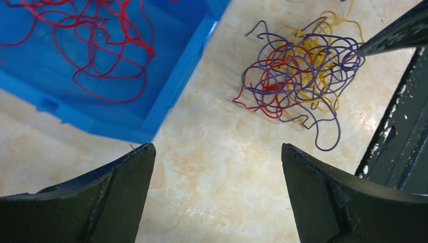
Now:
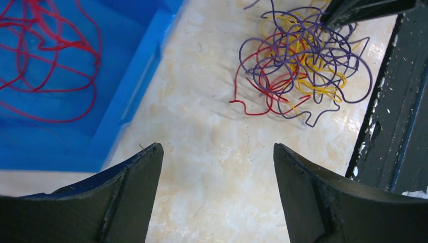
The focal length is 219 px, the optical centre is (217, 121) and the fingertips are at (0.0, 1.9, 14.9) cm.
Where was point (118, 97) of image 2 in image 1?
[167, 88]
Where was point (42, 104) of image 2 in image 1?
[105, 87]
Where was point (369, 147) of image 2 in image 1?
[381, 148]
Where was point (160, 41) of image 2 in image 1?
[203, 43]
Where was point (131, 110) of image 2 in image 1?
[174, 98]
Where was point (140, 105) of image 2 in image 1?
[180, 94]
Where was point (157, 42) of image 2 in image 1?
[201, 43]
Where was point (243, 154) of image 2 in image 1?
[263, 143]
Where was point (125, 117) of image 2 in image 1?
[170, 104]
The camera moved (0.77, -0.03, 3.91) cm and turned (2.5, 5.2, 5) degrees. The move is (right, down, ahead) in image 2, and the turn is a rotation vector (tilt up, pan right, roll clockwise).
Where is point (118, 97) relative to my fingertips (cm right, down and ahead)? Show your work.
Same point in image 1: (167, 88)
Lens distortion: small
Without the rotation = (167, 88) rotated by (-2.5, -5.2, -5) degrees = (144, 102)
Parallax in x = 144 - 118 = 26 px
Pixels from centre = 144 - 217 = -73 px
Depth = (focal length * move right - pixels from centre * move ahead) / parallax = (219 * 0.77 - (-73) * 3.91) / 26 = (168.63 - (-285.43)) / 26 = 454.06 / 26 = 17.5 cm
Right of the camera = (x - centre x) * depth / focal length = (118 - 217) * 17.5 / 219 = -7.9 cm
Down from the camera = (y - centre y) * depth / focal length = (97 - 121) * 17.5 / 219 = -1.9 cm
Offset = (right, down, depth) - fingertips = (-7.9, -1.9, 17.5) - (0.0, 1.9, 14.9) = (-7.9, -3.8, 2.6) cm
Would closing now pinch that exact spot? no
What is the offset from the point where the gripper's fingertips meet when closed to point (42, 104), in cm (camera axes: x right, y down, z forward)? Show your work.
Same point in image 1: (105, 87)
Lens distortion: small
Without the rotation = (105, 87) rotated by (-2.5, -5.2, -5) degrees = (77, 106)
Parallax in x = 77 - 42 = 35 px
Pixels from centre = 77 - 217 = -140 px
Depth = (focal length * move right - pixels from centre * move ahead) / parallax = (219 * 0.77 - (-140) * 3.91) / 35 = (168.63 - (-547.4)) / 35 = 716.03 / 35 = 20.5 cm
Right of the camera ~ -16.6 cm
Down from the camera ~ -1.7 cm
Offset = (right, down, depth) - fingertips = (-16.6, -1.7, 20.5) - (0.0, 1.9, 14.9) = (-16.6, -3.6, 5.6) cm
Would closing now pinch that exact spot? no
